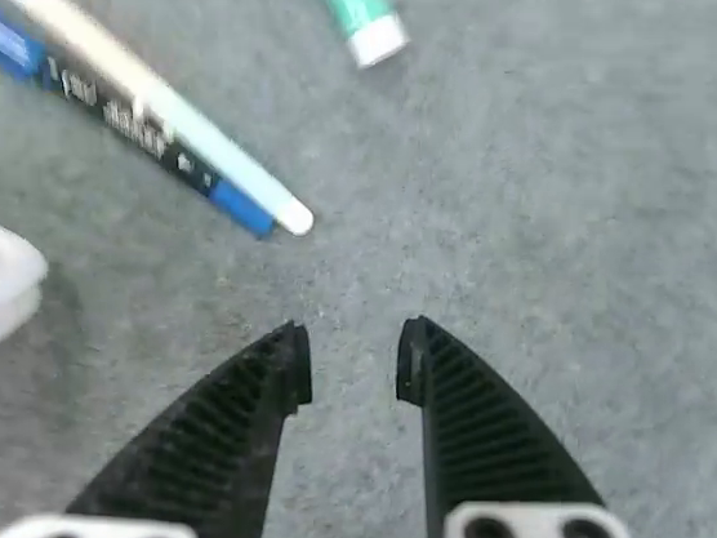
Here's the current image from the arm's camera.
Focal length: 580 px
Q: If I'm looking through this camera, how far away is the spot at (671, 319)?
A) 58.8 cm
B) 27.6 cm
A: B) 27.6 cm
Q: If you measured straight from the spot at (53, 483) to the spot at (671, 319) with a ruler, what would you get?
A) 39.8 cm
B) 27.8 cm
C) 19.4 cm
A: B) 27.8 cm
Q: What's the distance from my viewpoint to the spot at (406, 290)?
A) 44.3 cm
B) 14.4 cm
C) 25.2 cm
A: C) 25.2 cm
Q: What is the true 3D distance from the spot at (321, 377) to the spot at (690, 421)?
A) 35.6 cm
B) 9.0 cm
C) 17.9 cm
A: C) 17.9 cm
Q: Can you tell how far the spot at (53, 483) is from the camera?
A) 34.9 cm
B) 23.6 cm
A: B) 23.6 cm
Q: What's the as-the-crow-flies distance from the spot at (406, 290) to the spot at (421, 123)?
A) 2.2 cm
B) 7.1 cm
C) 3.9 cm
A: B) 7.1 cm
